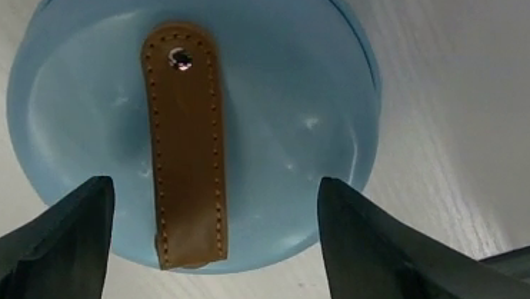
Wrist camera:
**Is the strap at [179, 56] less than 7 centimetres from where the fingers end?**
Yes.

